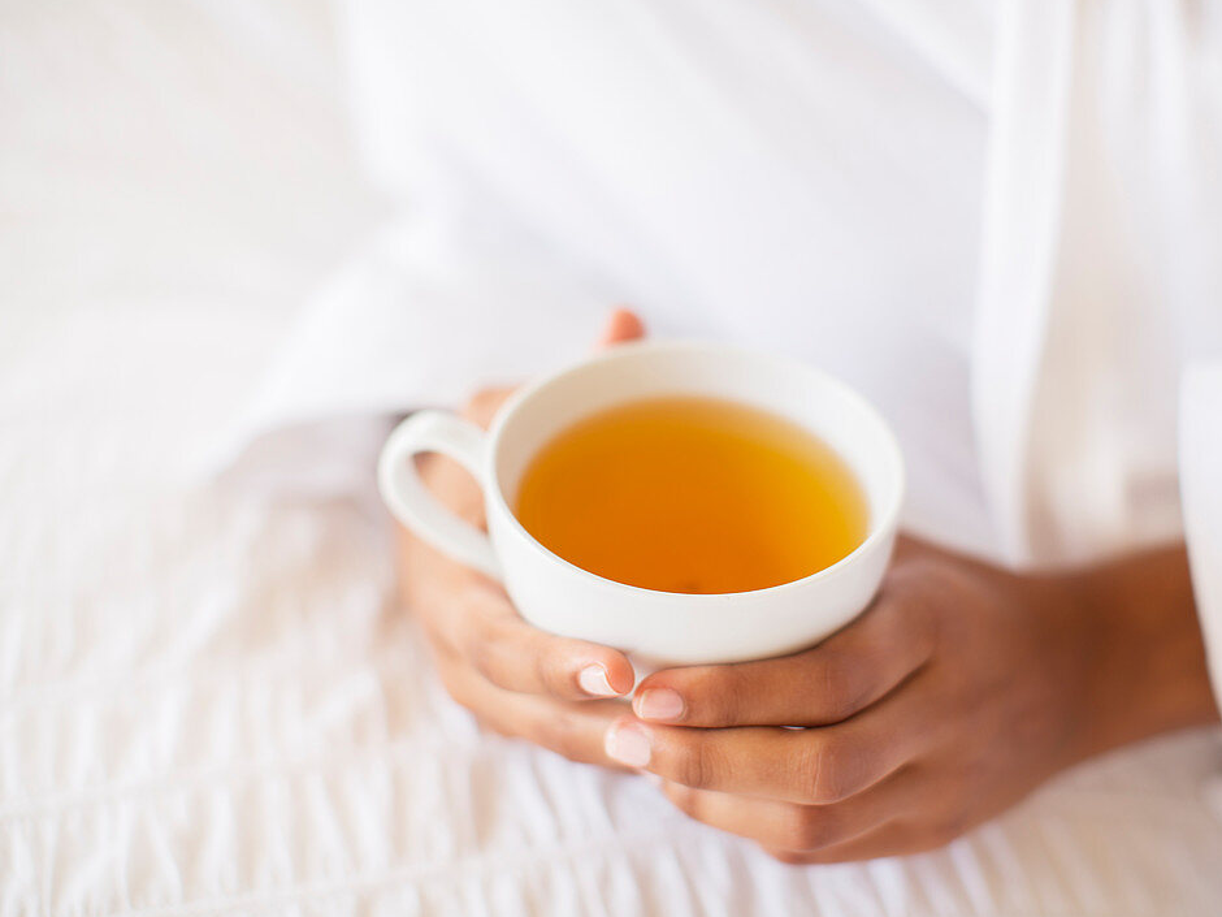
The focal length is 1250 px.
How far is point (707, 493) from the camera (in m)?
0.339
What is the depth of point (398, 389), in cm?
40.0
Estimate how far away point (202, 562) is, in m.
0.384
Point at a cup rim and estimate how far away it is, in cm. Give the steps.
Pixel: (709, 349)
Endpoints: (490, 442), (905, 475)
Size in the image = √((905 − 490)² + (475 − 442)²) = 416 px
Actual size ≈ 10.0 cm
Depth = focal length × actual size ÷ size in the image = 1250 × 10.0 ÷ 416 = 30.0 cm
